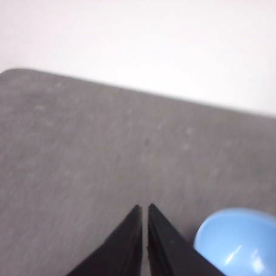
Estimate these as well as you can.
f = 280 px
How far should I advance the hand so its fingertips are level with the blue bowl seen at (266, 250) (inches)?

5.6 inches.

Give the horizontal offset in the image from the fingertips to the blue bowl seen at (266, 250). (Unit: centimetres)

Right by 13.1 centimetres.

